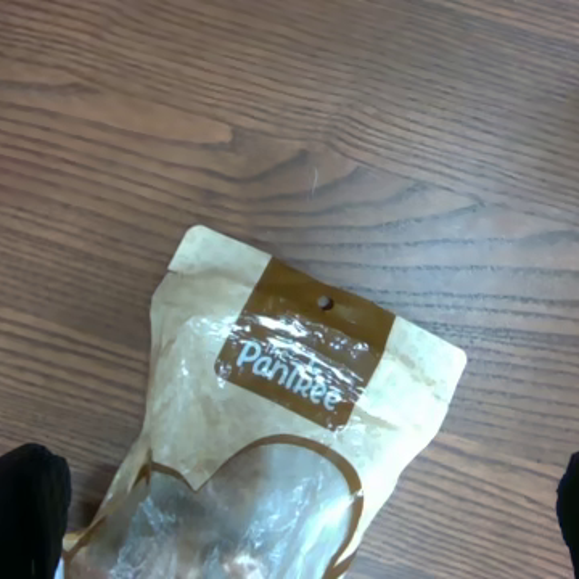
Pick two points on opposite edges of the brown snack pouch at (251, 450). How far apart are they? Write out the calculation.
Real span ~ 12.7 cm
Edges: (147, 407), (382, 504)
Span in the image = sqrt((382 - 147)**2 + (504 - 407)**2) = 254 px
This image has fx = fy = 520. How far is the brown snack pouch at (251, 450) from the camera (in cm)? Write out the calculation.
Distance = focal length * real span / span in the image = 520 * 12.7 / 254 = 26.0 cm
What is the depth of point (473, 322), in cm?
26.8
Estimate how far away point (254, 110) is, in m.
0.266
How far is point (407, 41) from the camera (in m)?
0.265
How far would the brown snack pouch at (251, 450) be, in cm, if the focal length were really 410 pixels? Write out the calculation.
Distance = focal length * real span / span in the image = 410 * 12.7 / 254 = 20.5 cm
